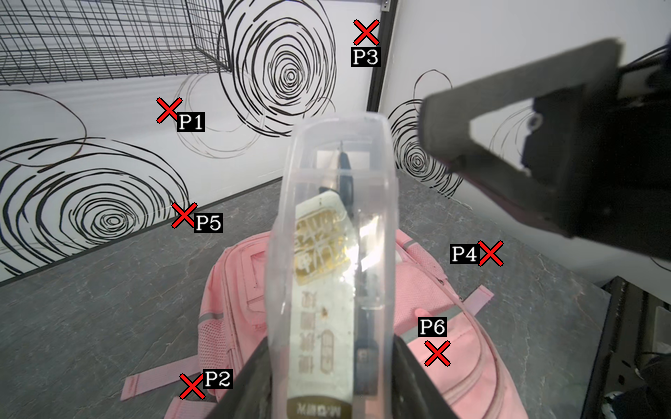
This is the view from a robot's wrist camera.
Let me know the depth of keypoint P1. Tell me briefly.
The estimated depth of keypoint P1 from the camera is 0.475 m.

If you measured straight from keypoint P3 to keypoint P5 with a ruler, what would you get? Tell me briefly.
As the crow flies, keypoint P3 to keypoint P5 is 0.676 m.

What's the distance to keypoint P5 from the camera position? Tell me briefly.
The estimated depth of keypoint P5 from the camera is 0.564 m.

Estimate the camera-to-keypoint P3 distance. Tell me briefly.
Seen from the camera, keypoint P3 lies at a depth of 0.669 m.

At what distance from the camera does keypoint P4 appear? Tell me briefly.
The depth of keypoint P4 is 0.529 m.

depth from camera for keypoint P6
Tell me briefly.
The estimated depth of keypoint P6 from the camera is 0.233 m.

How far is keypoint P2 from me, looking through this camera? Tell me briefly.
Keypoint P2 has a depth from the camera of 0.317 m.

